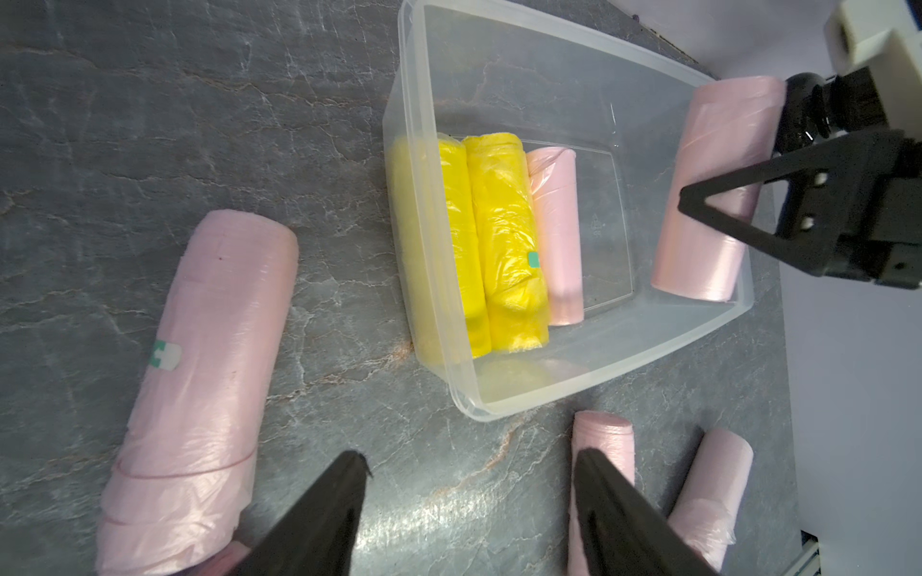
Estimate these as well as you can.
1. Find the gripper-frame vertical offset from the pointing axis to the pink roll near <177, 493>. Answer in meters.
The gripper should go 0.039 m down.
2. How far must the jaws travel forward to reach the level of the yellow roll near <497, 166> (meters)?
About 0.166 m along the axis.
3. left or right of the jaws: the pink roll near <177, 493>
Looks like left.
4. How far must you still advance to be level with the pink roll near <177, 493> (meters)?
0.017 m or so.
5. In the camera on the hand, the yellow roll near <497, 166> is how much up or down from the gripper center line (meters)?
Nudge it 0.056 m up.
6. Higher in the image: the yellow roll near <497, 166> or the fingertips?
In the image, the yellow roll near <497, 166> appears higher than the fingertips.
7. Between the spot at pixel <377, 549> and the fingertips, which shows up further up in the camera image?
In the camera image, the fingertips appear further up.
